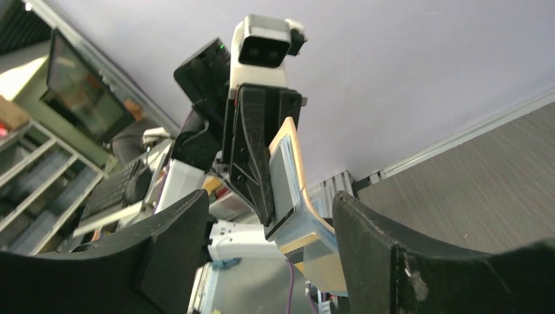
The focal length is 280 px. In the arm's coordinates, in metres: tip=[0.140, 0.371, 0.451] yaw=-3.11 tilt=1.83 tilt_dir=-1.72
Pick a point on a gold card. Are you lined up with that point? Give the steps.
Gold card: pixel (298, 241)
Going straight down, the gripper lands: below the image
Gap right in the image ≈ -0.025 m
Gap up in the image ≈ 0.034 m
Image right, in the arm's axes = (cos(yaw), sin(yaw)) = (cos(-3.11), sin(-3.11)) = (-1.000, -0.032)
Image up, in the arm's axes = (-sin(yaw), cos(yaw)) = (0.032, -1.000)
Move = gap right × image right + gap up × image up = -0.025 × (-1.000, -0.032) + 0.034 × (0.032, -1.000) = (0.026, -0.033) m
Goal = tip + move = (0.140, 0.371) + (0.026, -0.033) = (0.166, 0.338) m
Length of the move = √(0.026² + (-0.033)²) = 0.042 m
Lined up (within 0.02 m)? 0.042 ≥ 0.02, so no
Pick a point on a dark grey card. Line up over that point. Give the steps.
Dark grey card: pixel (281, 183)
Going straight down, the gripper lands: below the image
Gap right in the image ≈ -0.014 m
Gap up in the image ≈ 0.060 m
Image right, in the arm's axes = (cos(yaw), sin(yaw)) = (cos(-3.11), sin(-3.11)) = (-1.000, -0.032)
Image up, in the arm's axes = (-sin(yaw), cos(yaw)) = (0.032, -1.000)
Move = gap right × image right + gap up × image up = -0.014 × (-1.000, -0.032) + 0.060 × (0.032, -1.000) = (0.016, -0.060) m
Goal = tip + move = (0.140, 0.371) + (0.016, -0.060) = (0.156, 0.311) m
Length of the move = √(0.016² + (-0.060)²) = 0.062 m
Lined up before the move (within 0.02 m)? 0.062 ≥ 0.02, so no
